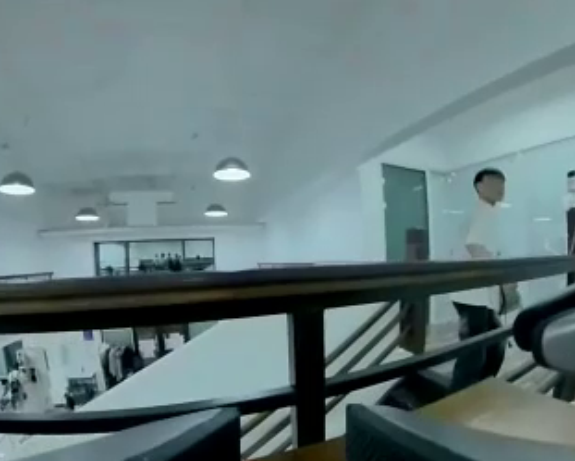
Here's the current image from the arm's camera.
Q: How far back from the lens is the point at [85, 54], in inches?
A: 98.7 in
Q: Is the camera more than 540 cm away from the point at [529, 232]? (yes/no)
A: no
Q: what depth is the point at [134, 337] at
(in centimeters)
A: 672.4 cm
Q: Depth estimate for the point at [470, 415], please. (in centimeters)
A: 37.3 cm
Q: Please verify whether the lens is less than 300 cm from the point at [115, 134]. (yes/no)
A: no
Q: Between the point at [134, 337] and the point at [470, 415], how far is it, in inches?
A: 323.1 in
